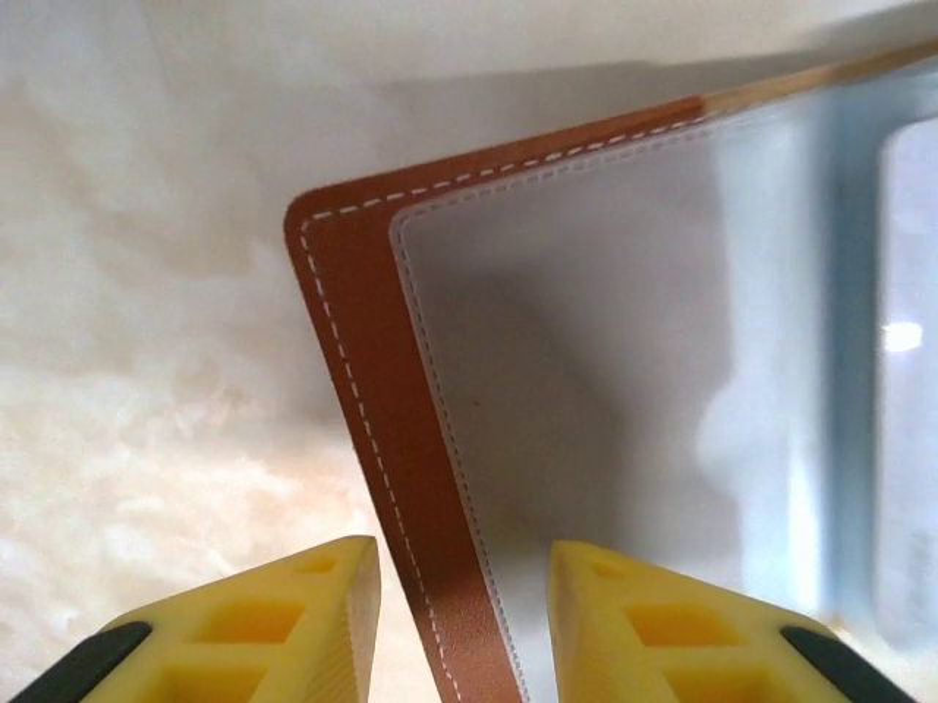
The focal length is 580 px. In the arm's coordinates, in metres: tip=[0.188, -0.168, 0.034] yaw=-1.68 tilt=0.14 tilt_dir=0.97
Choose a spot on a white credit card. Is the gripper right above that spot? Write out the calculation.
White credit card: at (906, 366)
Going straight down, the gripper lands at: (464, 566)
Offset right in the image ≈ 0.059 m
Offset up in the image ≈ 0.038 m
Image right, in the arm's axes = (cos(yaw), sin(yaw)) = (cos(-1.68), sin(-1.68)) = (-0.109, -0.994)
Image up, in the arm's axes = (-sin(yaw), cos(yaw)) = (0.994, -0.109)
Move = offset right · image right + offset up · image up = 0.059 · (-0.109, -0.994) + 0.038 · (0.994, -0.109) = (0.031, -0.063) m
Target = tip + move = (0.188, -0.168) + (0.031, -0.063) = (0.219, -0.231) m
Distance to move = √(0.031² + (-0.063)²) = 0.070 m
Lined up (within 0.02 m)? 0.070 ≥ 0.02, so no
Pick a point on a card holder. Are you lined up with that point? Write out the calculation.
Card holder: at (597, 333)
Going straight down, the gripper lands at: (464, 566)
Offset right in the image ≈ 0.019 m
Offset up in the image ≈ 0.033 m
Image right, in the arm's axes = (cos(yaw), sin(yaw)) = (cos(-1.68), sin(-1.68)) = (-0.109, -0.994)
Image up, in the arm's axes = (-sin(yaw), cos(yaw)) = (0.994, -0.109)
Move = offset right · image right + offset up · image up = 0.019 · (-0.109, -0.994) + 0.033 · (0.994, -0.109) = (0.031, -0.022) m
Target = tip + move = (0.188, -0.168) + (0.031, -0.022) = (0.219, -0.190) m
Distance to move = √(0.031² + (-0.022)²) = 0.038 m
Lined up (within 0.02 m)? 0.038 ≥ 0.02, so no
